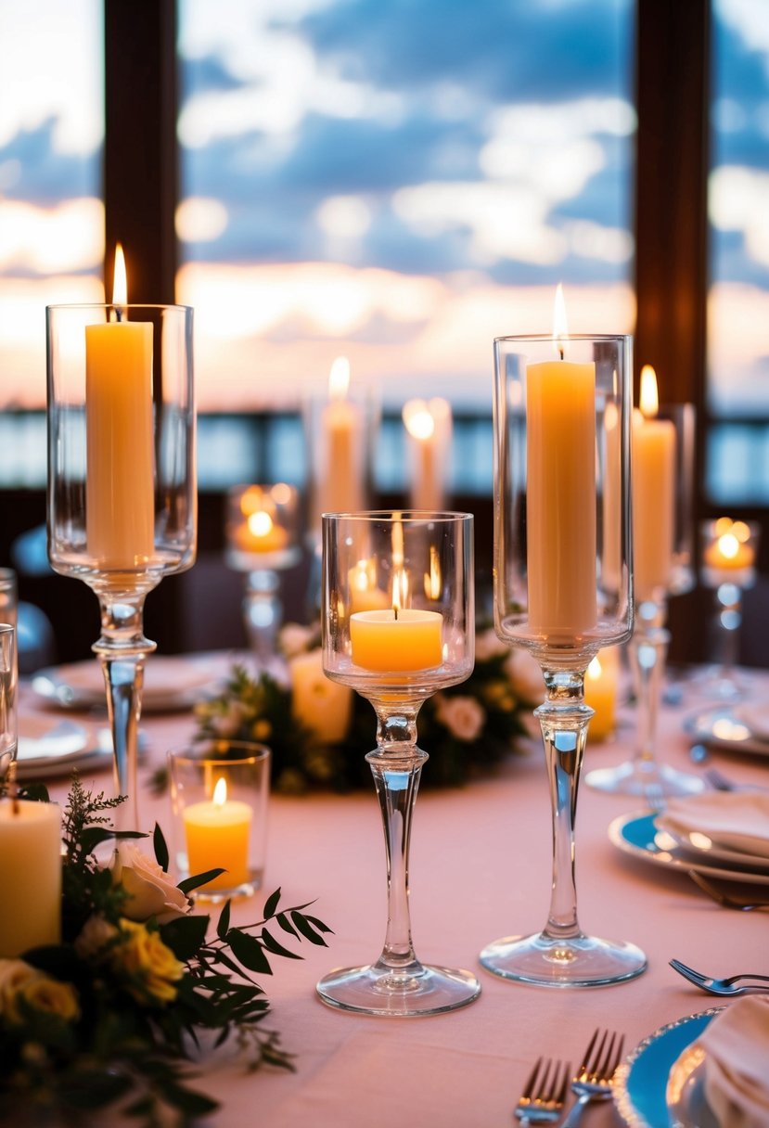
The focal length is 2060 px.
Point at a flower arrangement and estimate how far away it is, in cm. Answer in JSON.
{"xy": [347, 719], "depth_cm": 172.8}
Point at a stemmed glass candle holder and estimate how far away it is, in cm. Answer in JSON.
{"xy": [561, 595], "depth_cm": 131.9}
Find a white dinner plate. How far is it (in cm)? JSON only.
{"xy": [156, 688], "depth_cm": 202.4}
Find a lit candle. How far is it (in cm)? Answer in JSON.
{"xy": [560, 490], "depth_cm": 132.1}
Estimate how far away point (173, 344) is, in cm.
144.1
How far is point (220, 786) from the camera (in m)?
1.473
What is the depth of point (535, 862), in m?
1.506
